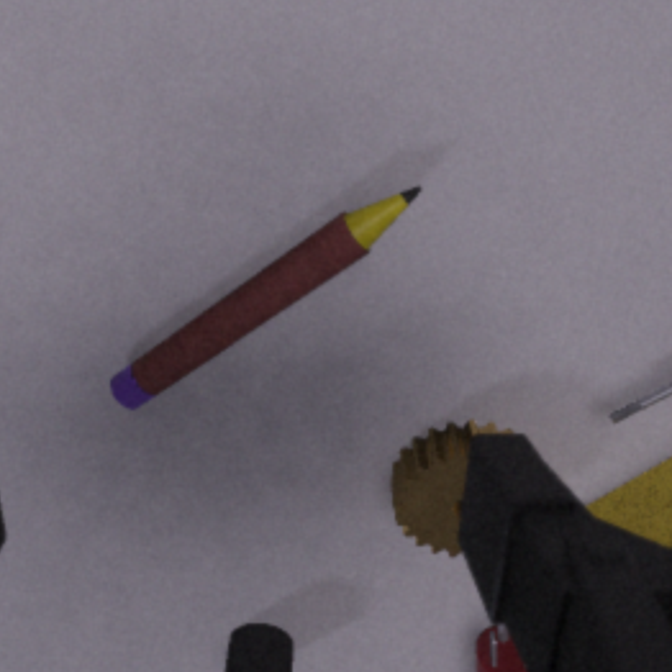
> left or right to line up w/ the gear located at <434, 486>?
Right, as far as I can tell.
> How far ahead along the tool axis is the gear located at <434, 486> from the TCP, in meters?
Approx. 0.114 meters.
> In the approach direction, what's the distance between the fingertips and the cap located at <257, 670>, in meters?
Something like 0.135 meters.
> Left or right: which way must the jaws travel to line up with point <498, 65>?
I'd say right.
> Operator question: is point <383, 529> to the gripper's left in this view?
Nope
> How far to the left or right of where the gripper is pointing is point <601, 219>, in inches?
4.1 inches to the right.
